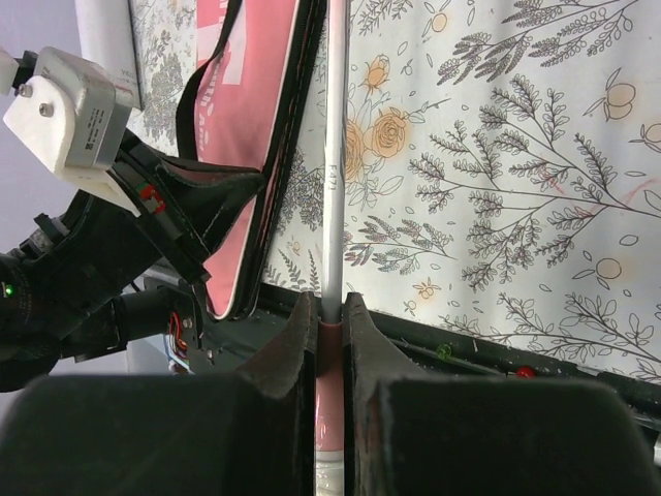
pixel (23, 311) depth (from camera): 0.224 meters
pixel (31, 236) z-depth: 0.236 meters
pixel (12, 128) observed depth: 0.180 meters
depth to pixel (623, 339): 0.167 meters
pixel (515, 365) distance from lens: 0.205 meters
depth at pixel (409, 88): 0.231 meters
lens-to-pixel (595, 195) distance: 0.168 meters
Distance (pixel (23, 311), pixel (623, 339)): 0.300 meters
